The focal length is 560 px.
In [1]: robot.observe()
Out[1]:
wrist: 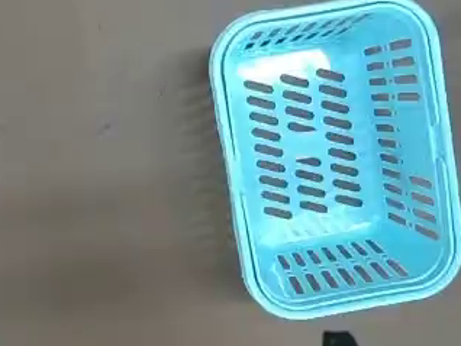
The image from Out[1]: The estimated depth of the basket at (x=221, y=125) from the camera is 49 cm.
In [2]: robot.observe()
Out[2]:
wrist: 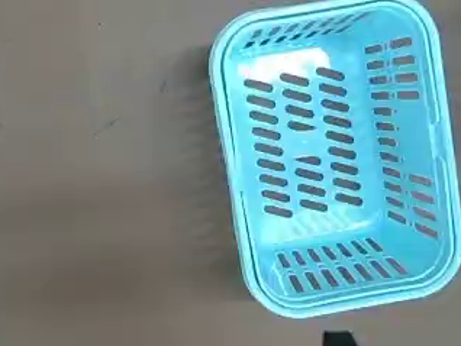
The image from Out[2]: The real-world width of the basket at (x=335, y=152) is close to 20 cm.
